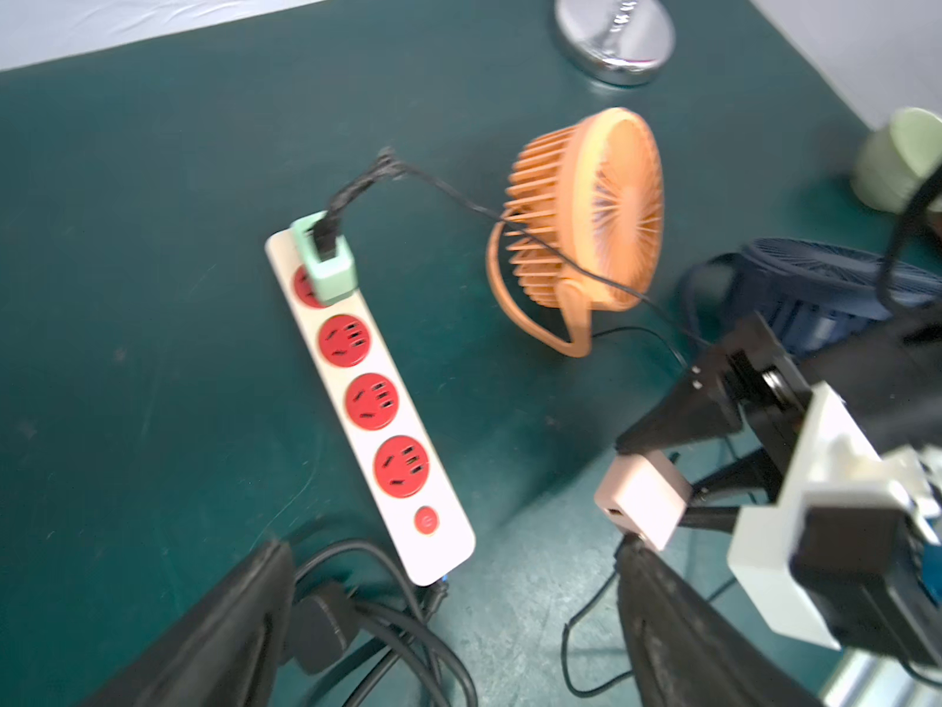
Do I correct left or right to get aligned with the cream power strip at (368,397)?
left

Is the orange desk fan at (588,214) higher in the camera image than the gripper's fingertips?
yes

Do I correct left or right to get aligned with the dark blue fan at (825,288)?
right

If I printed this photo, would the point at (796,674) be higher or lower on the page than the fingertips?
lower

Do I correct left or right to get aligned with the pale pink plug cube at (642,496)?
right

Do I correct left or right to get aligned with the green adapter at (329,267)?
left

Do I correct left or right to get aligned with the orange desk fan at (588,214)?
right

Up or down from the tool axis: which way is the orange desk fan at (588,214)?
up

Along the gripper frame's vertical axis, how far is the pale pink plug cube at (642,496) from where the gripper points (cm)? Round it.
down 8

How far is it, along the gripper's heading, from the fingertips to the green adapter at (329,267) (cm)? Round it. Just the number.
17

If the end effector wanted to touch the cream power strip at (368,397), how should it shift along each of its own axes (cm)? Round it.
left 6, down 6, forward 16

